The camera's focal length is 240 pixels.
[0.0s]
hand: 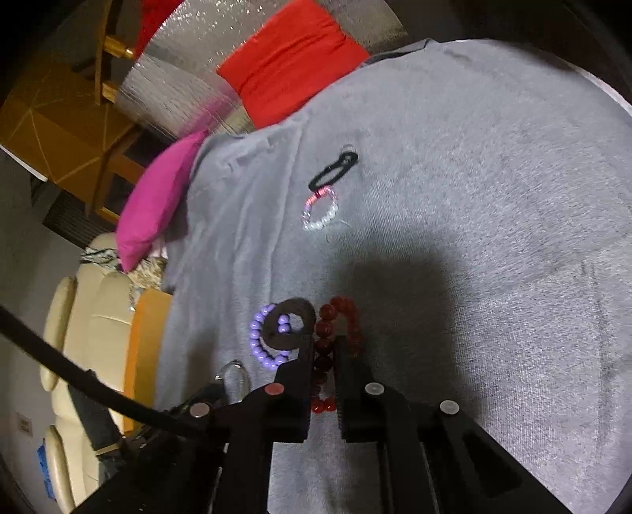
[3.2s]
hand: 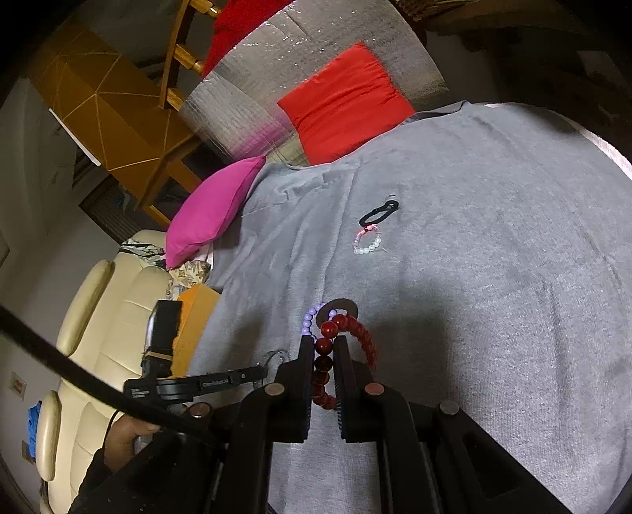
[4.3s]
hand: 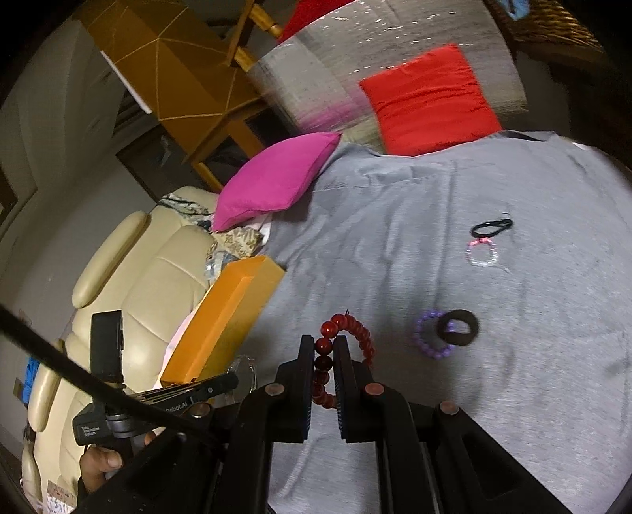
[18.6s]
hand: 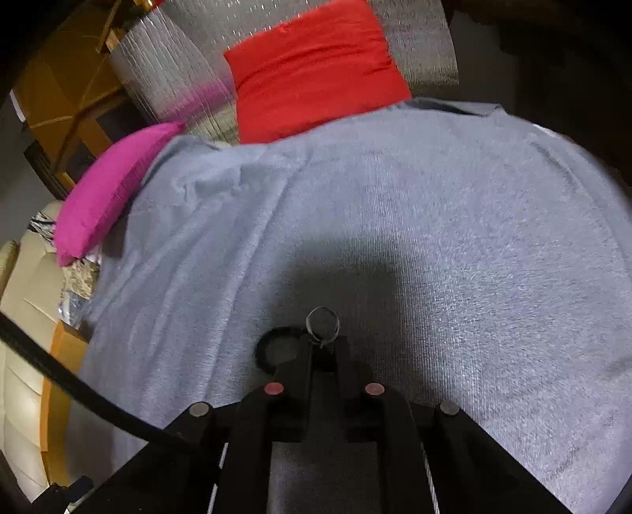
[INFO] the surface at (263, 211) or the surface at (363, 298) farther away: surface at (263, 211)
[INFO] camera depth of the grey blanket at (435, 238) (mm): 150
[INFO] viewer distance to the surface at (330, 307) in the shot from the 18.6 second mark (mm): 148
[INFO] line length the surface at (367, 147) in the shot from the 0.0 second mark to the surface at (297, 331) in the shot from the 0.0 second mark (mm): 201
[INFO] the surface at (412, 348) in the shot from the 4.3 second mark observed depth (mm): 252
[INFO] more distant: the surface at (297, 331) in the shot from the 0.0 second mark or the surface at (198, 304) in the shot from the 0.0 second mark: surface at (198, 304) in the shot from the 0.0 second mark
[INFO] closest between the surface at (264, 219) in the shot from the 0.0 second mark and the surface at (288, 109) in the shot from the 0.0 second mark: surface at (264, 219) in the shot from the 0.0 second mark
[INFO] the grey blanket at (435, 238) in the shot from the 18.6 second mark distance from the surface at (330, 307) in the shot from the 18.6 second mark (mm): 84
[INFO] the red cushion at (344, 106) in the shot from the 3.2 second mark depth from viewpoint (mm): 640
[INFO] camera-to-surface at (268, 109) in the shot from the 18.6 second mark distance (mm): 426
